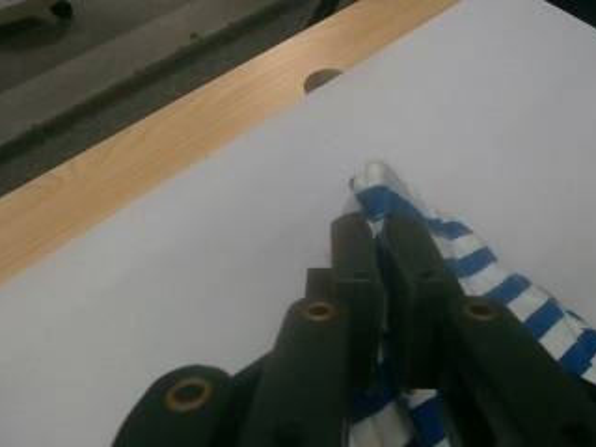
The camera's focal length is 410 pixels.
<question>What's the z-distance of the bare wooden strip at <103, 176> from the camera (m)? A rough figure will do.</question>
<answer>Around 0.37 metres.</answer>
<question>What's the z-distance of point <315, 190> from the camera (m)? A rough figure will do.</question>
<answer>Around 0.32 metres.</answer>
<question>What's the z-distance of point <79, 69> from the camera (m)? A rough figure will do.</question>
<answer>Around 1.32 metres.</answer>
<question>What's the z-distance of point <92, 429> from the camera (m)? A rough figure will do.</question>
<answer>Around 0.25 metres.</answer>
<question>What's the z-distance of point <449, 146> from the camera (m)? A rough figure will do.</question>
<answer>Around 0.33 metres.</answer>
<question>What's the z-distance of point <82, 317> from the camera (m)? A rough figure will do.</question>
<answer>Around 0.28 metres.</answer>
